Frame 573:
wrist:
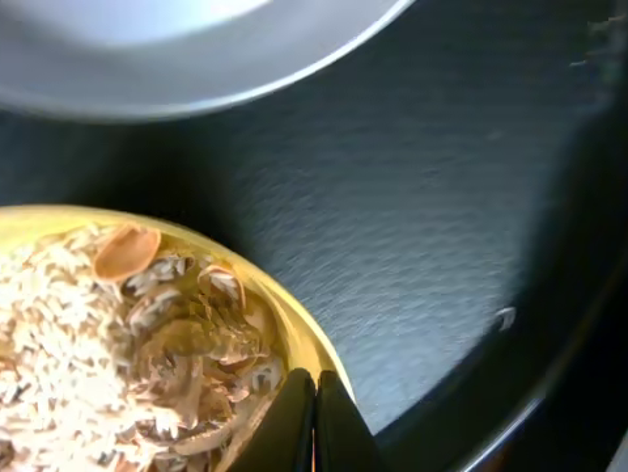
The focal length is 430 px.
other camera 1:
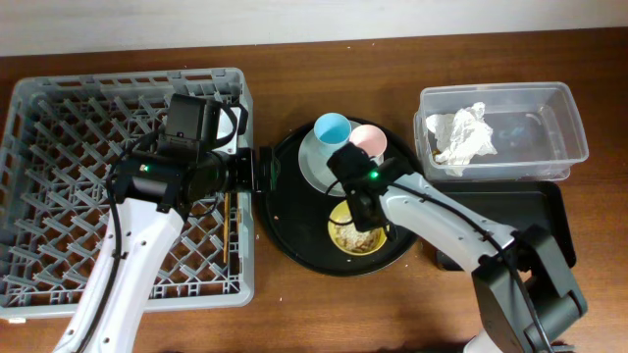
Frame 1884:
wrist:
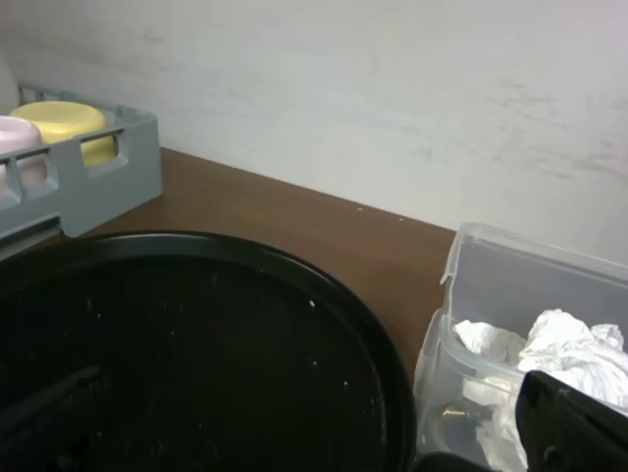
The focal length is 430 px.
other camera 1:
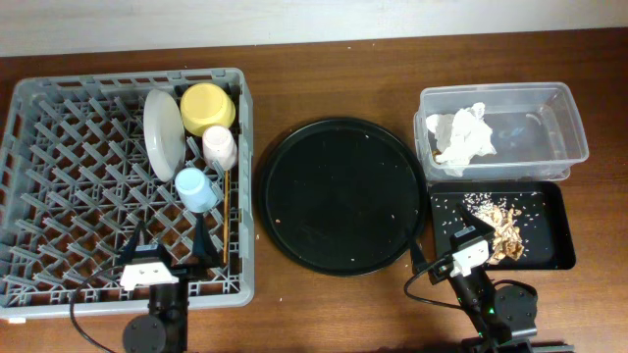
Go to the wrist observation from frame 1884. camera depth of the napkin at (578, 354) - 11.9 inches
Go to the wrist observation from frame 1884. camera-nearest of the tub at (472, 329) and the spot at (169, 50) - the tub at (472, 329)
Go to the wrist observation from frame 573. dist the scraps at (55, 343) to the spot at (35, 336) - 0.2 inches
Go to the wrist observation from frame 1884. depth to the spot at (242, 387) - 12.1 inches
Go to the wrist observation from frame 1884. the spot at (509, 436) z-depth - 10.1 inches
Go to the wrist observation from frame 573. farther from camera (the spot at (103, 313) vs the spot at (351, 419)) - the spot at (103, 313)
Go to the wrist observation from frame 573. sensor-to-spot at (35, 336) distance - 4.3 inches
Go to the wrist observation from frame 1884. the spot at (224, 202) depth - 22.8 inches
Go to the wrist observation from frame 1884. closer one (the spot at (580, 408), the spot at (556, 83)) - the spot at (580, 408)
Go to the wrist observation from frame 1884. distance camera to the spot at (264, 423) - 11.2 inches
